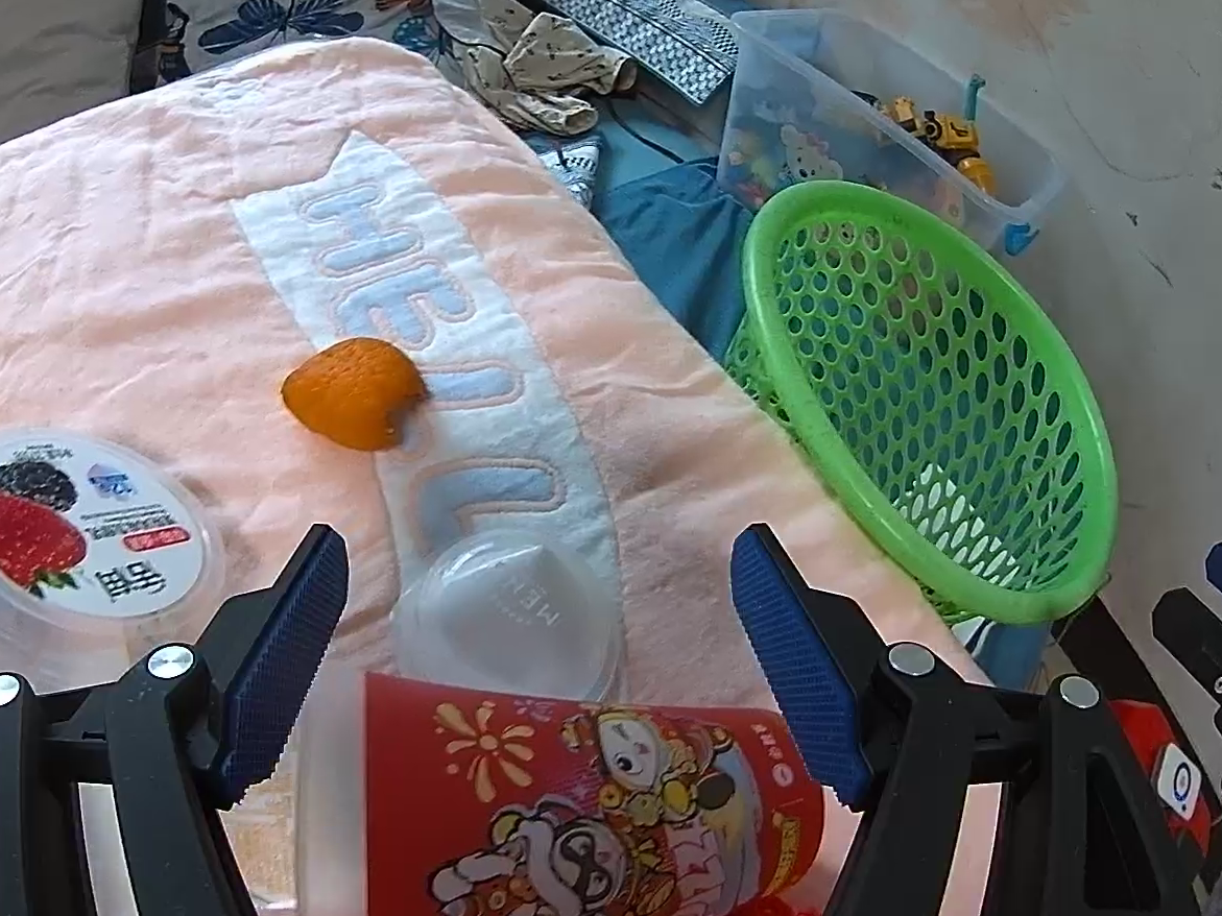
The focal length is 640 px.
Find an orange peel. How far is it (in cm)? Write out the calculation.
Pixel: (354, 389)
Opposite edges: (326, 437), (381, 340)
Apparent size = sqrt((381 - 326)^2 + (437 - 340)^2) = 112 px
Physical size ≈ 3.8 cm
Distance = focal length * physical size / apparent size = 640 * 3.8 / 112 = 21.7 cm
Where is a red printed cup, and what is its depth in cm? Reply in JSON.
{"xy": [475, 833], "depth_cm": 8.9}
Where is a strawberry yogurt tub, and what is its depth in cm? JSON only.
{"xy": [75, 559], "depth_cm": 12.6}
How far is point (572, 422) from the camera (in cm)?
23.2
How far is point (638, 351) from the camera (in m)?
0.254
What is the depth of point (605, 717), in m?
0.123
